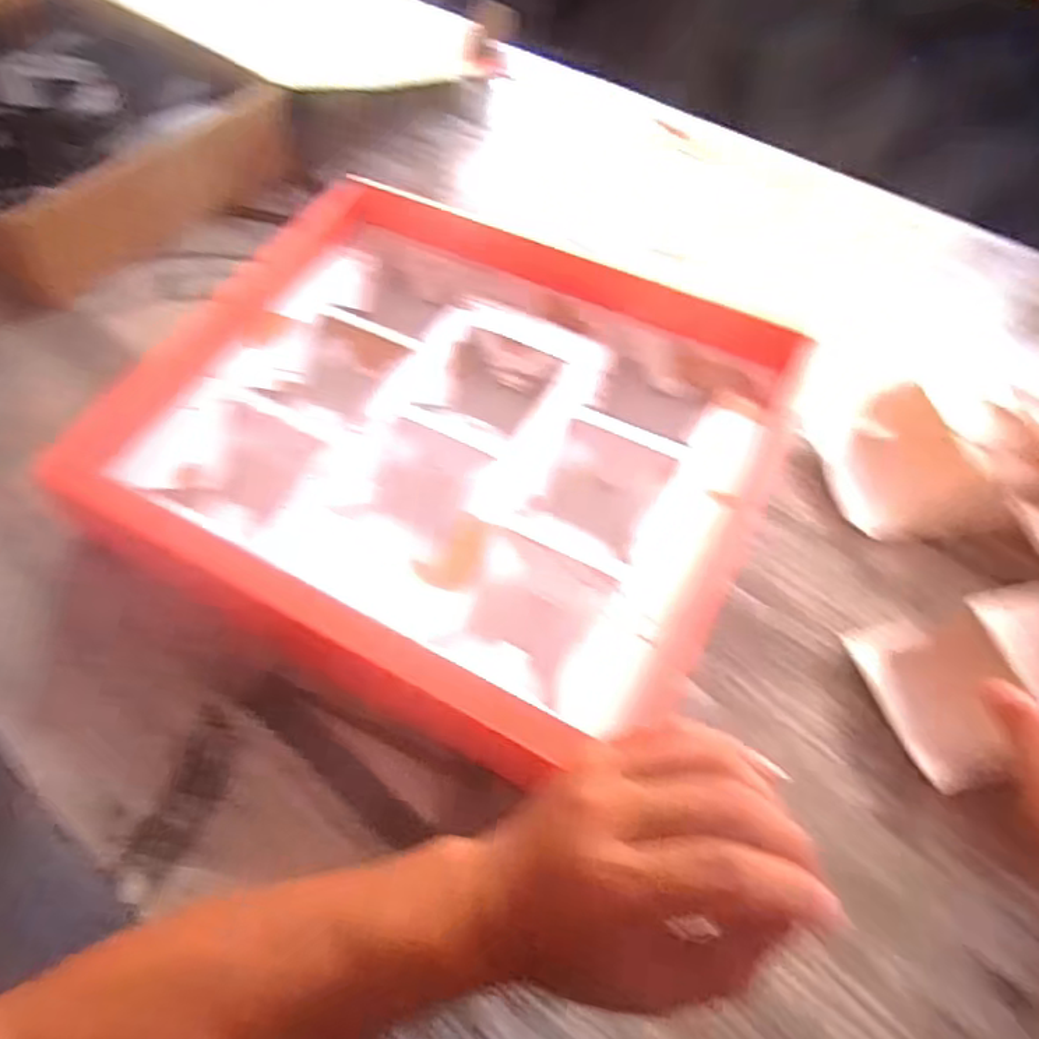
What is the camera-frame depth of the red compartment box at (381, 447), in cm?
53.4
